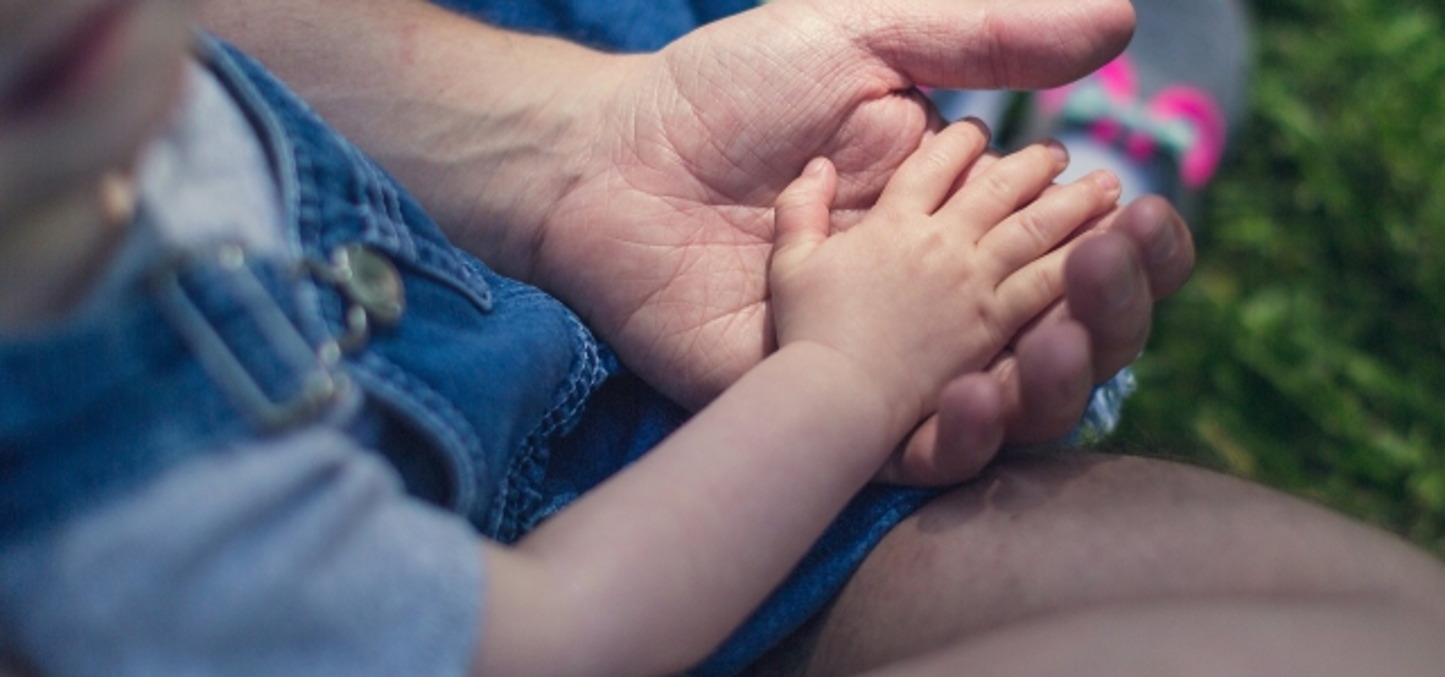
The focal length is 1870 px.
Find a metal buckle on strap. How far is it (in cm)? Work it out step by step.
Position in the image: (272, 332)
Opposite edges: (168, 265), (323, 409)
Size in pixels = √((323 − 168)² + (409 − 265)²) = 212 px
Real size ≈ 4.2 cm
Distance from the camera = focal length × real size / size in pixels = 1870 × 4.2 / 212 = 37.0 cm
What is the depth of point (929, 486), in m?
0.459
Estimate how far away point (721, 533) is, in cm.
40.4
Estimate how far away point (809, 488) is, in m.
0.418
